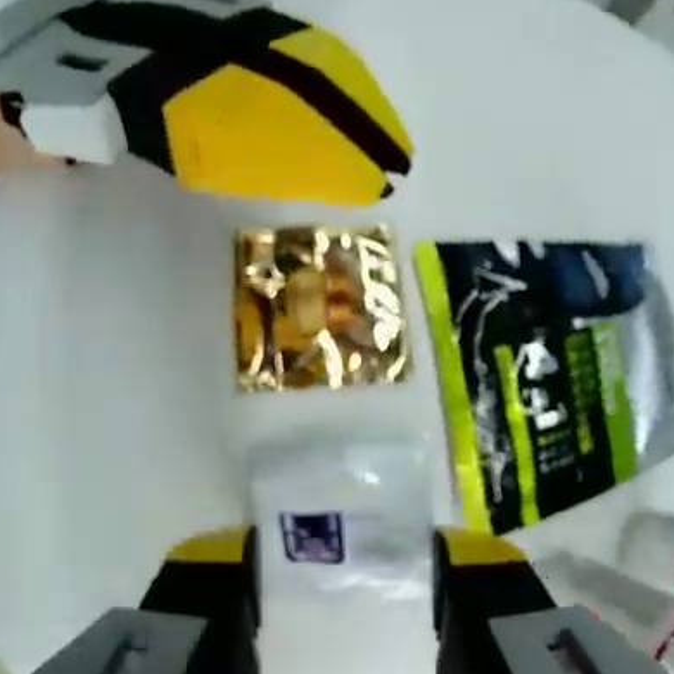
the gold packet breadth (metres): 0.063
